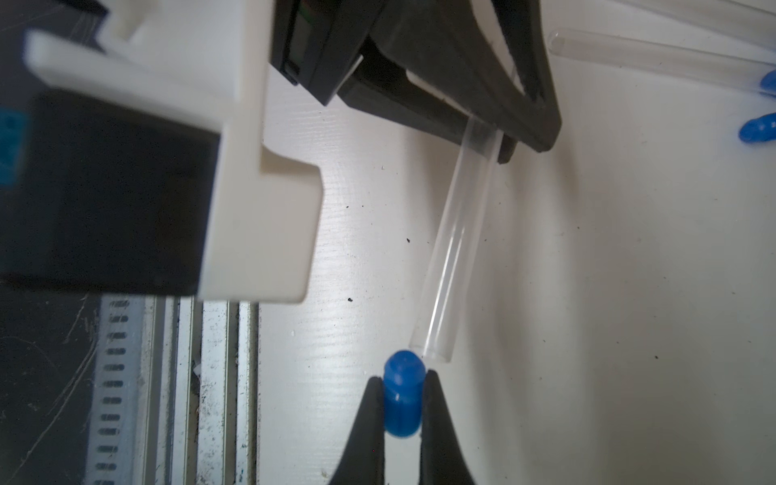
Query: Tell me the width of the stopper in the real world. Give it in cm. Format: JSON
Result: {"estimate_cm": 1.2}
